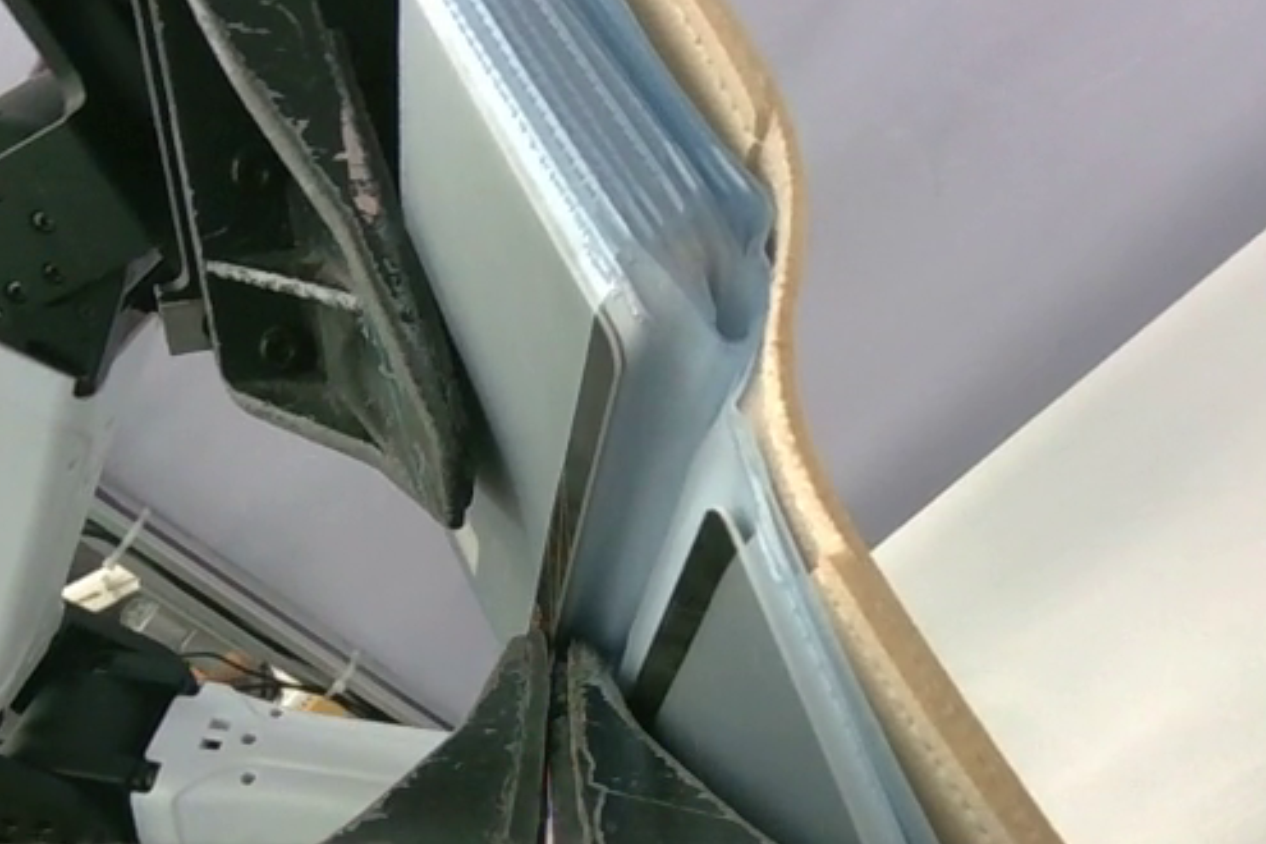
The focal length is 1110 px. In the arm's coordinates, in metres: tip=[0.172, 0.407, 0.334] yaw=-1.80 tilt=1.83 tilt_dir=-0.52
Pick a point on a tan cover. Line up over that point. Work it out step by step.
Tan cover: at (985, 814)
Spot straight below the gripper: below the image
Offset right in the image ≈ 0.043 m
Offset up in the image ≈ -0.060 m (measured in the arm's xy plane; from this camera angle, the point appears above the landing spot)
Image right, in the arm's axes = (cos(yaw), sin(yaw)) = (cos(-1.80), sin(-1.80)) = (-0.227, -0.974)
Image up, in the arm's axes = (-sin(yaw), cos(yaw)) = (0.974, -0.227)
Move = offset right × image right + offset up × image up = 0.043 × (-0.227, -0.974) + (-0.060) × (0.974, -0.227) = (-0.068, -0.028) m
New position = tip + move = (0.172, 0.407) + (-0.068, -0.028) = (0.104, 0.379) m
Distance to move = √((-0.068)² + (-0.028)²) = 0.074 m
Lined up before the move (within 0.02 m)? 0.074 ≥ 0.02, so no
